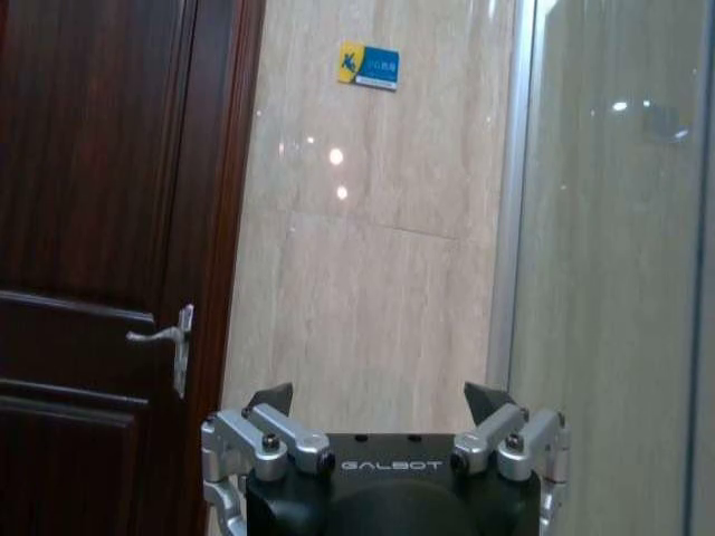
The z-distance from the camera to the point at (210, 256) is 681 millimeters.
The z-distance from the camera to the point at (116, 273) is 787 millimeters.
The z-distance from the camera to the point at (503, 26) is 740 millimeters.
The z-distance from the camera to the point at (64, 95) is 800 millimeters.
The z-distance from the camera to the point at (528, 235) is 685 millimeters.
